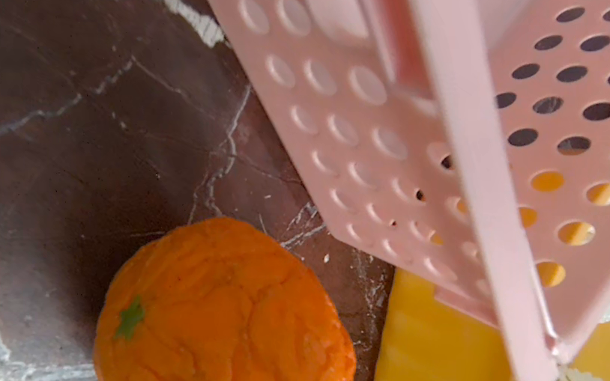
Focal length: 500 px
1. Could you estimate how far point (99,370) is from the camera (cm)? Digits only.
11.1
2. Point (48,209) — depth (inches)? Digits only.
4.7
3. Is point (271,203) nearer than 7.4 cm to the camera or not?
nope
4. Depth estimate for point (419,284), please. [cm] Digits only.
21.2
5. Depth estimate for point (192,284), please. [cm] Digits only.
10.9
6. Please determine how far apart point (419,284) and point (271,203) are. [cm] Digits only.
7.4
